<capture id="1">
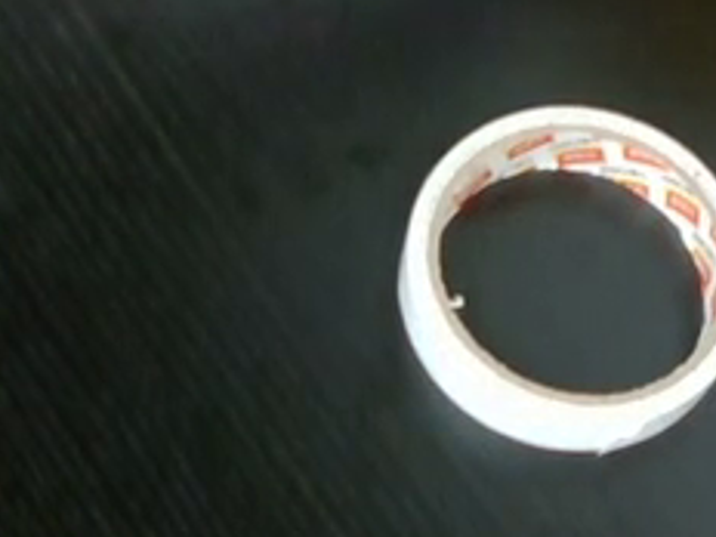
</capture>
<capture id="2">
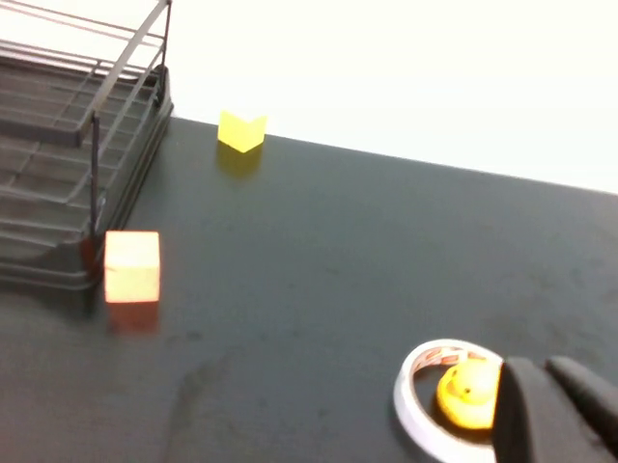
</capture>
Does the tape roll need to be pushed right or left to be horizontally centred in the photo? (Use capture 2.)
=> left
